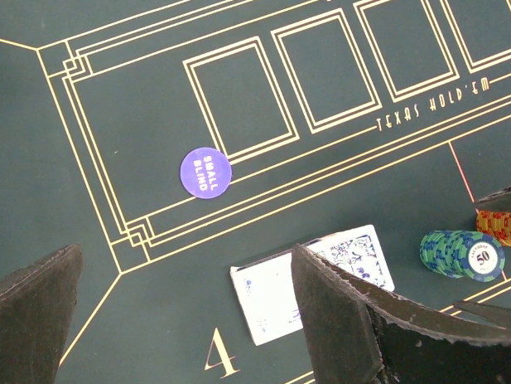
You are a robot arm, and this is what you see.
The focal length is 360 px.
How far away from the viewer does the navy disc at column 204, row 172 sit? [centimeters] 32.7
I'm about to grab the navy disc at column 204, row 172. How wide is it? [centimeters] 4.7
